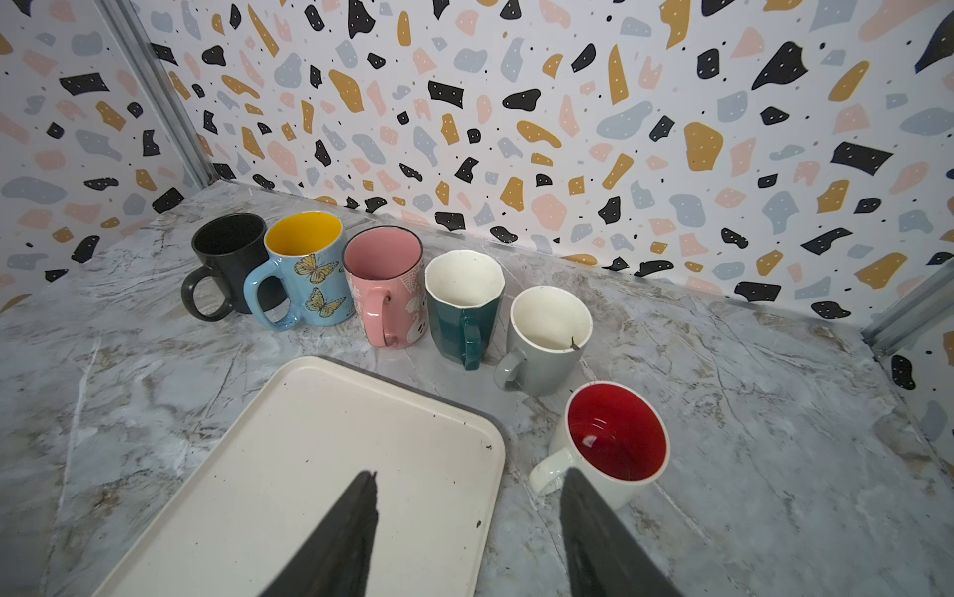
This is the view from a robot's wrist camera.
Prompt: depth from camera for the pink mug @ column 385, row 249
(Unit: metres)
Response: 0.402 metres

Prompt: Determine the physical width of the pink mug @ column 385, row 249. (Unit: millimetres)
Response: 74 millimetres

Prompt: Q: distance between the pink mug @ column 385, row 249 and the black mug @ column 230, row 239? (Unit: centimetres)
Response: 22.1 centimetres

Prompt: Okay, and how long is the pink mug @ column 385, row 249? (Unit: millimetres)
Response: 131 millimetres

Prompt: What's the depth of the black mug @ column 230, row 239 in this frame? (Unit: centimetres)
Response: 44.4 centimetres

